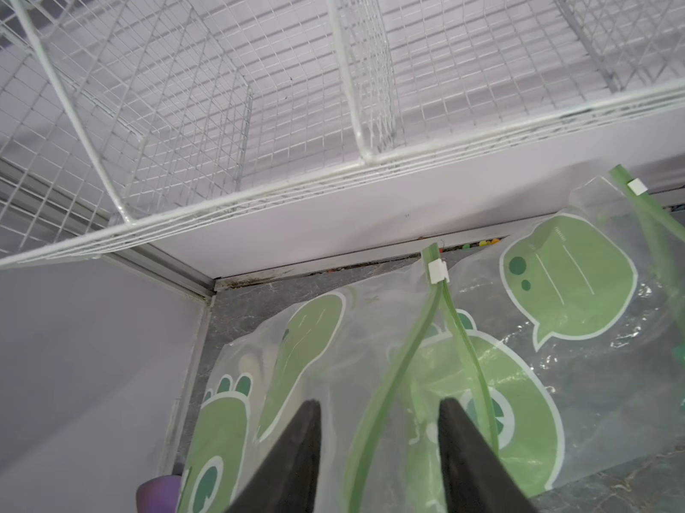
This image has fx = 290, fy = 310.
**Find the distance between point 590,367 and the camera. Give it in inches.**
8.6in

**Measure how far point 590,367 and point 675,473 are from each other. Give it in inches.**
4.9in

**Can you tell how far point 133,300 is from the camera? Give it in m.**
0.490m

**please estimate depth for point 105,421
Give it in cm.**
42.8cm

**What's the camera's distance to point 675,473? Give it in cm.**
22.3cm

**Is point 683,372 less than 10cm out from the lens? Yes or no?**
no

